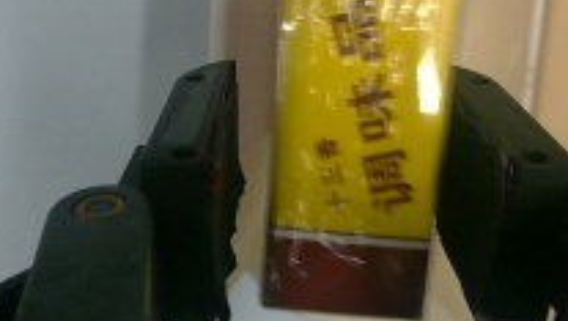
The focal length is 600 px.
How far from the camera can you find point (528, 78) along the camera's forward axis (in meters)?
0.20

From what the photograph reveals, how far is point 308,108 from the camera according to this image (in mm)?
90

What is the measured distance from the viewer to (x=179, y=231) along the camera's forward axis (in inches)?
3.11

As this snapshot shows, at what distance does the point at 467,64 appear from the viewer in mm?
197

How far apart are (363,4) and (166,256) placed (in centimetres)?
4.5

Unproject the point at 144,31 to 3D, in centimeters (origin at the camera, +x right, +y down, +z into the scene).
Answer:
(-4.9, -4.5, 20.5)

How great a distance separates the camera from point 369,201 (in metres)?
0.09

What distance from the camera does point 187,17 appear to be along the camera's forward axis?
0.20m

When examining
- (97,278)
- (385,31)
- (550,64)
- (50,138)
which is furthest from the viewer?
(50,138)

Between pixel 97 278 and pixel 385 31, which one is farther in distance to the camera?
pixel 385 31

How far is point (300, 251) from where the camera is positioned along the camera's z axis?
9.6cm

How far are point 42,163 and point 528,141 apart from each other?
187 millimetres

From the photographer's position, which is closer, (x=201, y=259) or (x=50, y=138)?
(x=201, y=259)

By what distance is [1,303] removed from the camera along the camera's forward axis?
0.227 feet

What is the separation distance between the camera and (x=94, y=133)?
216 millimetres

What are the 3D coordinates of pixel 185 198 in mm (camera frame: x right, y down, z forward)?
(-13, 5, 77)

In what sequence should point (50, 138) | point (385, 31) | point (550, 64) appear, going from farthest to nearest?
point (50, 138) → point (550, 64) → point (385, 31)

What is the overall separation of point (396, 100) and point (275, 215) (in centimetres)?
2.6

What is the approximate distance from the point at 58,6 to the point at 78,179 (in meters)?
0.06

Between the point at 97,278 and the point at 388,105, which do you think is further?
the point at 388,105

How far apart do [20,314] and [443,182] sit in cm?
6.4

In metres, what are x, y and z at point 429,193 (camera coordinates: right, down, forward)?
(0.022, 0.005, 0.092)
